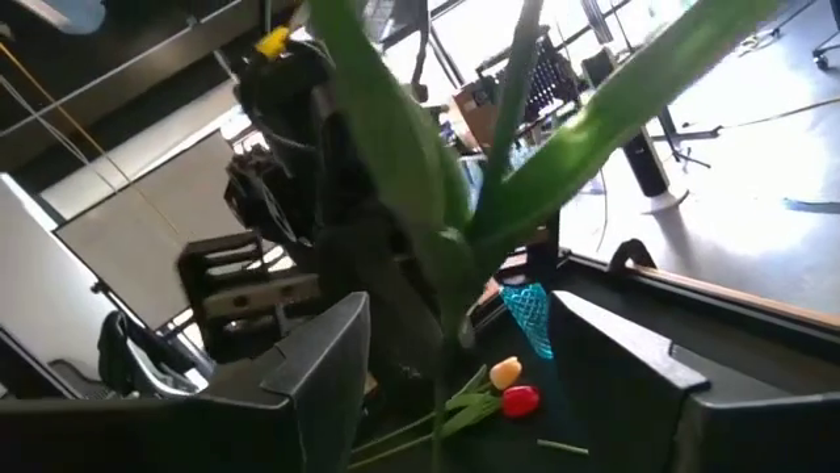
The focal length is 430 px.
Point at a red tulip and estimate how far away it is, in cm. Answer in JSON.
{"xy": [520, 396], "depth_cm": 52.8}
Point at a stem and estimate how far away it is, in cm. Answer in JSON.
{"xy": [418, 440], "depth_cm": 59.2}
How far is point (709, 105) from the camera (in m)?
3.148
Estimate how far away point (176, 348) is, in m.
2.681
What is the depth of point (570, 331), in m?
0.092
